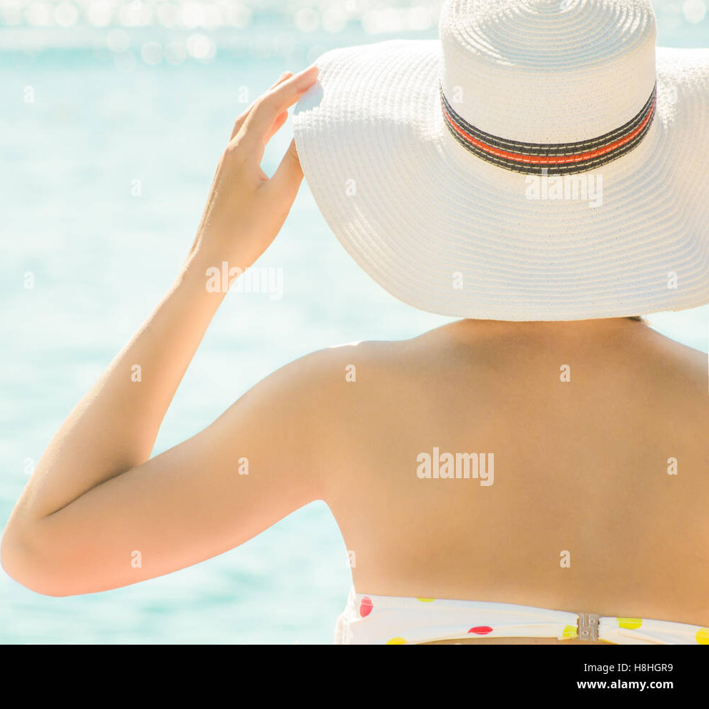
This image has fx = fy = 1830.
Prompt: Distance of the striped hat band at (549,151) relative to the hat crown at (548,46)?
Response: Approximately 8 centimetres.

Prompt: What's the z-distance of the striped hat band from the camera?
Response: Approximately 145 centimetres.

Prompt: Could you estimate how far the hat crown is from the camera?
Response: Approximately 146 centimetres.

